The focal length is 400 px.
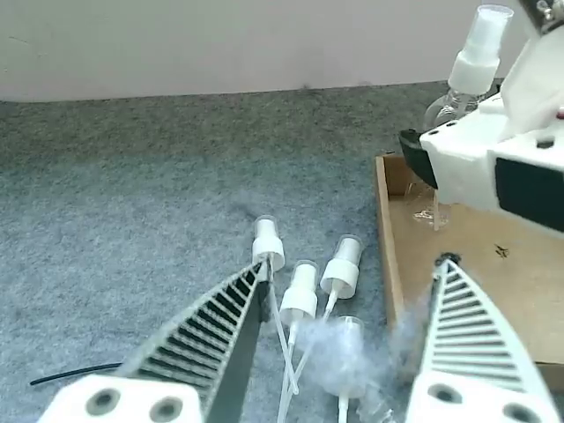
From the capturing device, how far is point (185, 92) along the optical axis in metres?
0.458

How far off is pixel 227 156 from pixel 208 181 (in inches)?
1.37

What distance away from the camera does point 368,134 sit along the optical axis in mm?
376

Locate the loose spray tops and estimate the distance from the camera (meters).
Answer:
[300,294], 0.247 meters

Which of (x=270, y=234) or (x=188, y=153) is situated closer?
(x=270, y=234)

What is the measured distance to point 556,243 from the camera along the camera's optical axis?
0.273 metres

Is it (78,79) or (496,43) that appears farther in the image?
(78,79)

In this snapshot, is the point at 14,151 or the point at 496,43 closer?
the point at 496,43

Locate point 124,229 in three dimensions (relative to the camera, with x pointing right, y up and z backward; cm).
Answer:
(-12.8, -1.5, -32.7)

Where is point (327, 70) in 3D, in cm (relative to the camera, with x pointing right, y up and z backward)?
(4.9, 15.0, -42.5)

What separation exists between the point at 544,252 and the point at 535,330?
0.062 metres

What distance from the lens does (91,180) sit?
37.3 cm

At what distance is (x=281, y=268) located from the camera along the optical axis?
0.284 metres

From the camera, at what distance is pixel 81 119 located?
446 millimetres

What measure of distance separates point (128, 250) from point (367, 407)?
207 mm

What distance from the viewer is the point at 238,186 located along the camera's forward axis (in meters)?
0.347

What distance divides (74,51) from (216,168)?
22.3 centimetres

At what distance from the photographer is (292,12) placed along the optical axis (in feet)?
1.268
